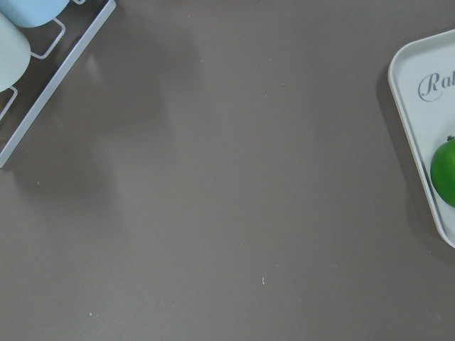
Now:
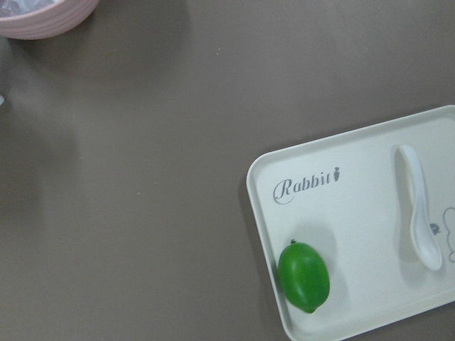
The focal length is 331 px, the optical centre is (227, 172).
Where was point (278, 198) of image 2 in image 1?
[424, 95]
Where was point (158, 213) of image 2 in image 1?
[288, 117]
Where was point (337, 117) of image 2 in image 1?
out of view
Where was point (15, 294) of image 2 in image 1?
[150, 203]
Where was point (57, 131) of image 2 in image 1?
[174, 35]
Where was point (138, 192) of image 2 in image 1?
[266, 96]
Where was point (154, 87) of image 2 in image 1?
out of view
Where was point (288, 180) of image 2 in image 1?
[436, 75]
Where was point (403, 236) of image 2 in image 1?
out of view
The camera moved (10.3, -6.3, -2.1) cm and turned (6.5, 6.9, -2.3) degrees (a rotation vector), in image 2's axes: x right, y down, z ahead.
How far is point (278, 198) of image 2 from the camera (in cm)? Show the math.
In image 1: (424, 95)
Lens distortion: small
With the camera's turn undone = (424, 95) rotated by (-6.5, -6.9, 2.3) degrees = (372, 144)
Parallax in x = 372 - 278 = 94 px
Pixels from centre = 372 - 227 = 145 px
Depth = (focal length × move right - pixels from centre × move ahead) / parallax = (331 × 10.3 - 145 × (-2.1)) / 94 = (3409.3 - (-304.5)) / 94 = 3713.8 / 94 = 39.5 cm
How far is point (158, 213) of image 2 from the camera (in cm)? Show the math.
In image 1: (288, 117)
Lens distortion: small
With the camera's turn undone = (288, 117) rotated by (-6.5, -6.9, 2.3) degrees = (248, 157)
Parallax in x = 248 - 158 = 90 px
Pixels from centre = 248 - 227 = 21 px
Depth = (focal length × move right - pixels from centre × move ahead) / parallax = (331 × 10.3 - 21 × (-2.1)) / 90 = (3409.3 - (-44.1)) / 90 = 3453.4 / 90 = 38.4 cm
